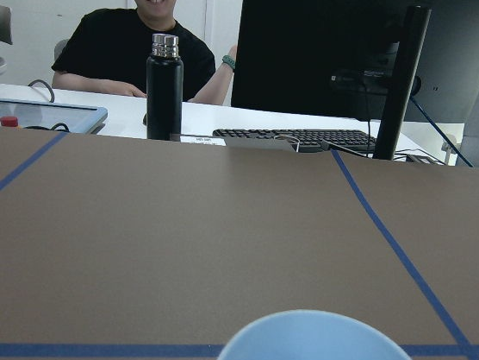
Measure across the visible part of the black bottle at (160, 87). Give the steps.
Real span ~ 6.8 cm
Endpoints: (146, 87), (182, 87)
Span in pixels = 182 - 146 = 36 px
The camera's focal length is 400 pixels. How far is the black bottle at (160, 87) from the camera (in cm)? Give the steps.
Depth = focal length * real span / span in pixels = 400 * 6.8 / 36 = 75.6 cm
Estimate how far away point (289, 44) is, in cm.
66.6
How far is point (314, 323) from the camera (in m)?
0.213
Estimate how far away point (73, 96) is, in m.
1.122
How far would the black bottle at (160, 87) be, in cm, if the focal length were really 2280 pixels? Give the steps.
Depth = focal length * real span / span in pixels = 2280 * 6.8 / 36 = 430.7 cm
